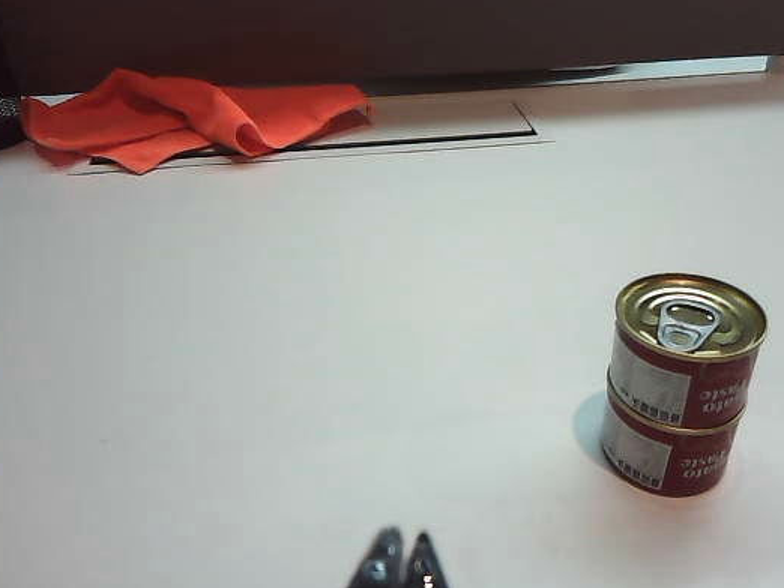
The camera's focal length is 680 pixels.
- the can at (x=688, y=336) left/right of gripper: right
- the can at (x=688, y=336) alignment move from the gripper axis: right 3.3in; down 2.2in
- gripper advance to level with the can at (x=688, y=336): 5.5in
